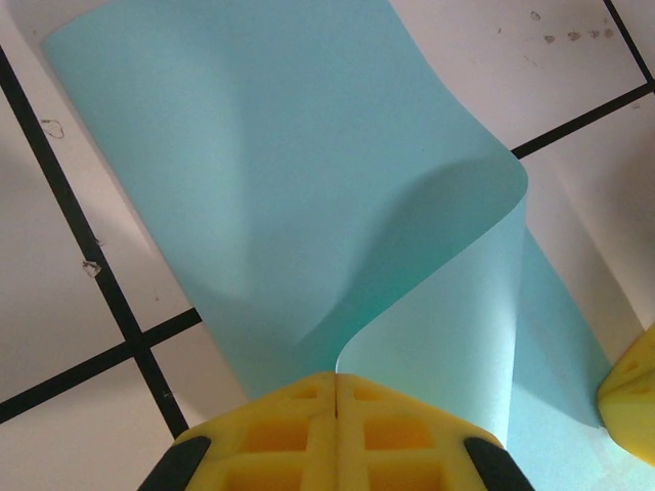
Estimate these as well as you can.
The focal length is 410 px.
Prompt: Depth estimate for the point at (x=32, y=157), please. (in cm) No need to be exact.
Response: 10 cm

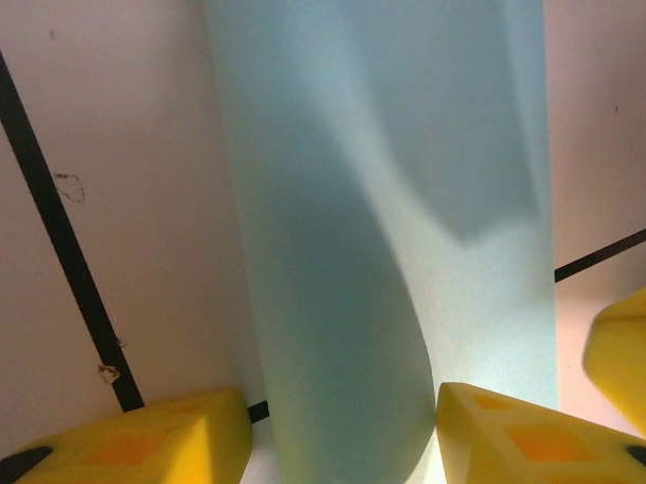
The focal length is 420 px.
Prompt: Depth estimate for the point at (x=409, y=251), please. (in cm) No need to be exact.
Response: 10 cm

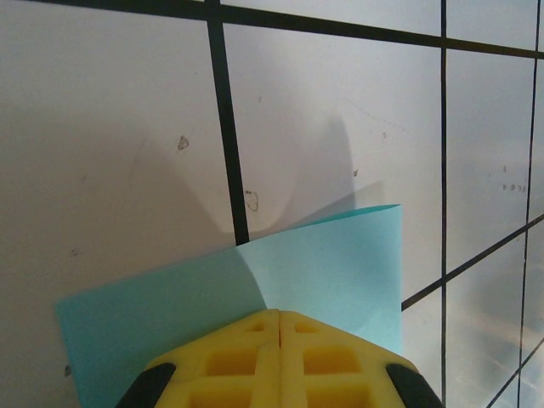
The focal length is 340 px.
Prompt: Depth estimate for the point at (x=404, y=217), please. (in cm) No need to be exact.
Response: 13 cm

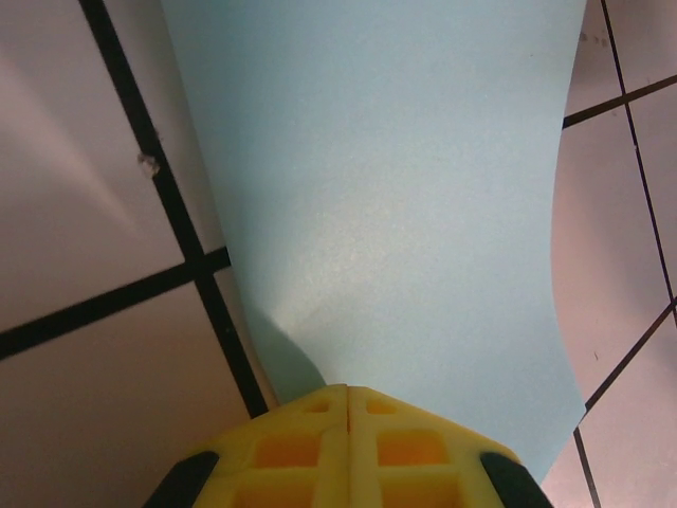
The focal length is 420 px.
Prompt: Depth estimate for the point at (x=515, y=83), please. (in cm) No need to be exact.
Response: 14 cm

